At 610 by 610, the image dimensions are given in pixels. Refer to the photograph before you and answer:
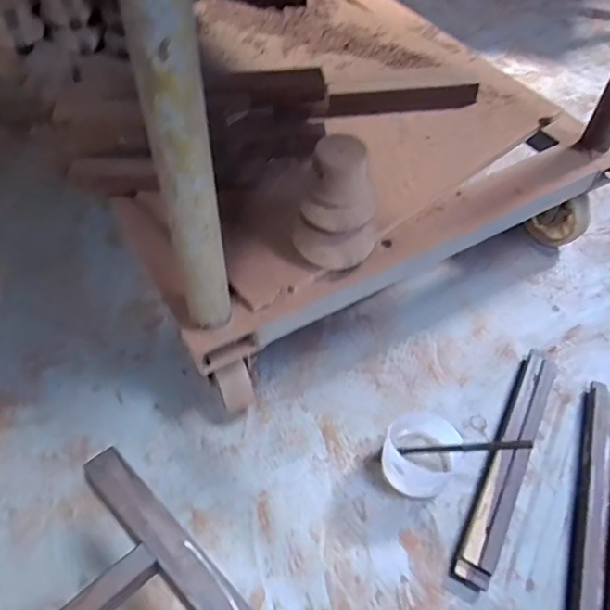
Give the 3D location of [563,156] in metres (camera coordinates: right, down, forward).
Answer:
(0.401, -0.231, 0.817)

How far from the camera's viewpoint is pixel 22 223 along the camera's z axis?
0.995 meters

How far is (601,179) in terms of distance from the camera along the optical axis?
87.6 cm

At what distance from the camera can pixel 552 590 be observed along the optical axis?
634 mm

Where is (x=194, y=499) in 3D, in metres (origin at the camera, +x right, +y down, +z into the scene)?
(-0.145, 0.255, 0.690)

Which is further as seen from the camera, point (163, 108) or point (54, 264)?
point (54, 264)

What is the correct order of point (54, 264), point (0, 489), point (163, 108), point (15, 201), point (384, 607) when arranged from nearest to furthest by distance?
point (163, 108)
point (384, 607)
point (0, 489)
point (54, 264)
point (15, 201)

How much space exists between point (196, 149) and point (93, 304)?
53.7 centimetres

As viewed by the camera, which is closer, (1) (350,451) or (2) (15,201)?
(1) (350,451)

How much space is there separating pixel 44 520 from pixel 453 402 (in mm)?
583

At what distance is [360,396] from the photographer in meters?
0.793

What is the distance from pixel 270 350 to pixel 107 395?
251 mm

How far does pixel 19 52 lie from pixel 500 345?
36.30 inches

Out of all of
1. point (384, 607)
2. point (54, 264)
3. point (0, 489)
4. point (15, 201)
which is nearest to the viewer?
point (384, 607)

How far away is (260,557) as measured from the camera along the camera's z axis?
65.3 centimetres

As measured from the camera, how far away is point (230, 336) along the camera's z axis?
2.058 feet

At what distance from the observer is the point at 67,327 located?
2.797 feet

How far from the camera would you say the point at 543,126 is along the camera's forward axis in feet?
2.897

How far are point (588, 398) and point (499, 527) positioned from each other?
24.7 centimetres

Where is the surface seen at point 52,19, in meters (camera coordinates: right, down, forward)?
(-0.436, -0.494, 0.908)

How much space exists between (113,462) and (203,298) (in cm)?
19.1

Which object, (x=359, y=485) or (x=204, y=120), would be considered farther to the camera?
(x=359, y=485)

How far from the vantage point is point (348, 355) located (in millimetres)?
836
